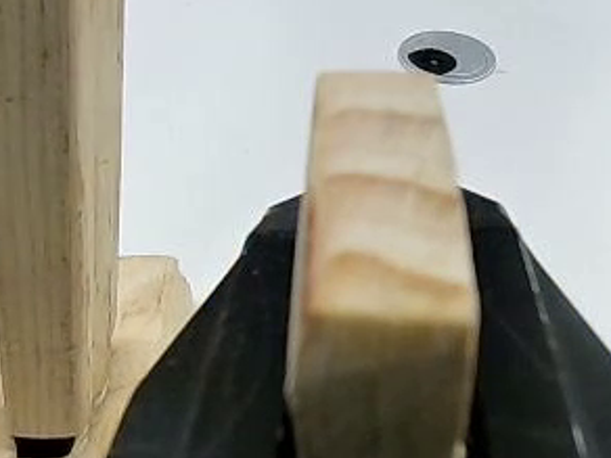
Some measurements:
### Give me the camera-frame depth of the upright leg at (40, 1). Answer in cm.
9.4 cm

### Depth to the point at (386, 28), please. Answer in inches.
15.0 in

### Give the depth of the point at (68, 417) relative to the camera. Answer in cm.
14.2 cm

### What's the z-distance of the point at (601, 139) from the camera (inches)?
11.9 in

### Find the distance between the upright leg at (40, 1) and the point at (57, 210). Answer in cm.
3.5 cm

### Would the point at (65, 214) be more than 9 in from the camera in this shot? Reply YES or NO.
NO

